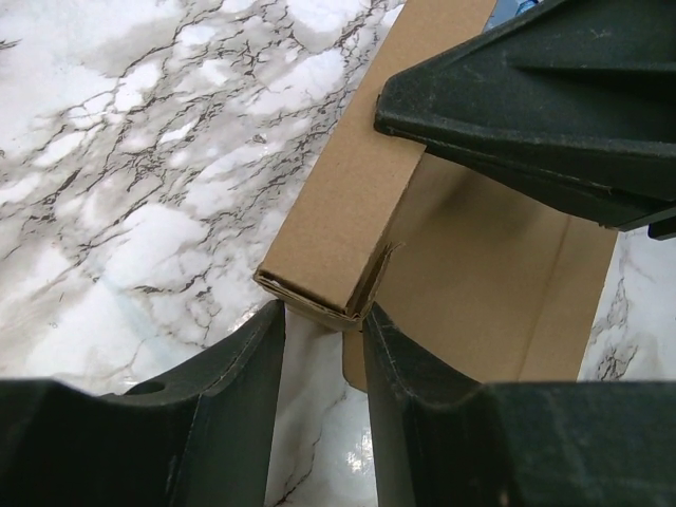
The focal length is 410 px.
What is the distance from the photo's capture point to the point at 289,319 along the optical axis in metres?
0.178

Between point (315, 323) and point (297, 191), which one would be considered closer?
point (315, 323)

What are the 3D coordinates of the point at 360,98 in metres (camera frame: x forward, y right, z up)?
(0.112, 0.005, 0.043)

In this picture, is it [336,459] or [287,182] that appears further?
[287,182]

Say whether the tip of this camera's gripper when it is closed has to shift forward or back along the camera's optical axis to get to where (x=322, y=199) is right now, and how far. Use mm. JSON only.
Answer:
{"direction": "back", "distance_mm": 42}

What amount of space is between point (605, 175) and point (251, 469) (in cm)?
10.8

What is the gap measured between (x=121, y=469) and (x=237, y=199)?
157 millimetres

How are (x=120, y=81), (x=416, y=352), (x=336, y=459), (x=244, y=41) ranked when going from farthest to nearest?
(x=244, y=41) > (x=120, y=81) > (x=336, y=459) > (x=416, y=352)

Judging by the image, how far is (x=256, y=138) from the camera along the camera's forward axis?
8.17 inches

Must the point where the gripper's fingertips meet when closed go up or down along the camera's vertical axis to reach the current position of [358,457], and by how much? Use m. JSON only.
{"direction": "down", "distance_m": 0.061}

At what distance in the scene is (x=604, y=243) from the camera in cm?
23.2

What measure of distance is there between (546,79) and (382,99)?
0.042 m

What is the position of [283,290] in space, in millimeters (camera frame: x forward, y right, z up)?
(106, -15, -8)

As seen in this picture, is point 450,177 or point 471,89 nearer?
point 471,89

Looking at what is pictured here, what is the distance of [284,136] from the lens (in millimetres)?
213

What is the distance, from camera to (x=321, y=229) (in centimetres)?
10.5

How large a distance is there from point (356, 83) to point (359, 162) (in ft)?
0.507

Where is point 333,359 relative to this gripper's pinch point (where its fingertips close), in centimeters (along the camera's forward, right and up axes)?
(2.8, 0.3, -2.4)

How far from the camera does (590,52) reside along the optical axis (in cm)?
10.1

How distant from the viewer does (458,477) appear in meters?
0.040

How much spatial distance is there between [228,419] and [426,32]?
0.112 m

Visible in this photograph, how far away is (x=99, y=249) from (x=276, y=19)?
0.555ft

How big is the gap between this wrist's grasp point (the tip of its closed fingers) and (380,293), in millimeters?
46

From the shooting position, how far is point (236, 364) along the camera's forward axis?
87 millimetres

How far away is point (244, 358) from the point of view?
90 mm

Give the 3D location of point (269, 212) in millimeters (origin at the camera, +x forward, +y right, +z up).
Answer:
(194, -33, 21)

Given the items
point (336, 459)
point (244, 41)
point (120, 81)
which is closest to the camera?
point (336, 459)
